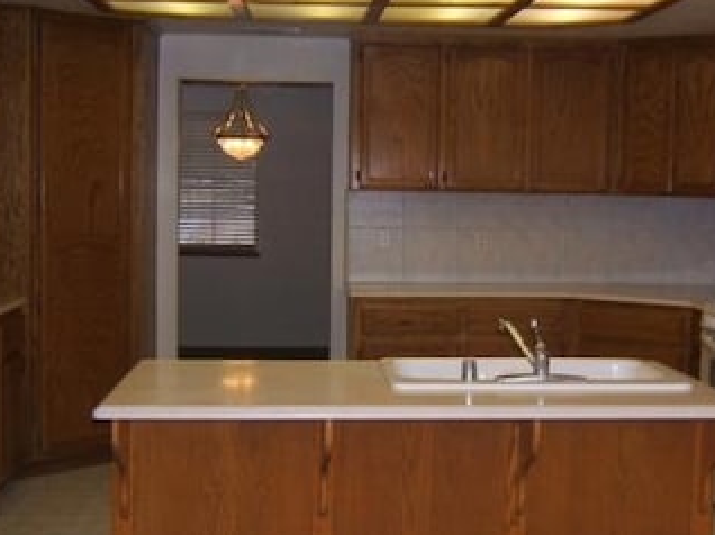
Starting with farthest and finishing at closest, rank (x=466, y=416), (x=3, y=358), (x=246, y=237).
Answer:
(x=246, y=237) > (x=3, y=358) > (x=466, y=416)

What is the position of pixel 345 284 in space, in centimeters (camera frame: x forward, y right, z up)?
(629, -7, -10)

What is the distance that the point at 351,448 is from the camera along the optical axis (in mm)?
2882

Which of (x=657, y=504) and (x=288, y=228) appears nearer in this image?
(x=657, y=504)

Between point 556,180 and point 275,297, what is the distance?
3993 mm

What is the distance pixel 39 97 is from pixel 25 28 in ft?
1.06

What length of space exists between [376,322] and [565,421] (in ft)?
9.48

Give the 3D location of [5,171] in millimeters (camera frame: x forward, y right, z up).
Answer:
(5090, -1604, 435)

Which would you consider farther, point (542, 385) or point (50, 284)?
point (50, 284)

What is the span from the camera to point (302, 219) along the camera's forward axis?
30.9 ft

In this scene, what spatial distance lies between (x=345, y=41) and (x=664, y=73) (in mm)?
1735

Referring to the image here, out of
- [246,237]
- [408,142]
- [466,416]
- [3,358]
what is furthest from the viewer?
[246,237]

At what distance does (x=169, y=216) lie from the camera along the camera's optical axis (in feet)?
20.0

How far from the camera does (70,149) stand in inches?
210

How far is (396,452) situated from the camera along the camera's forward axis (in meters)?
2.89

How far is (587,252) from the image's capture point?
6.31 metres

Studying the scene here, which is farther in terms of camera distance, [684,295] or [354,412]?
[684,295]

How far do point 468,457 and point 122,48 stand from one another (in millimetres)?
3376

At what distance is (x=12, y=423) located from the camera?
5142 millimetres

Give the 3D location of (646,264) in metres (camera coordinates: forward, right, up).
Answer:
(6.32, 1.68, 0.02)

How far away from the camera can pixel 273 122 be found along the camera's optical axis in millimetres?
9330

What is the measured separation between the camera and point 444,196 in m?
6.25

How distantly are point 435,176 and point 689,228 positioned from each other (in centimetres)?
158
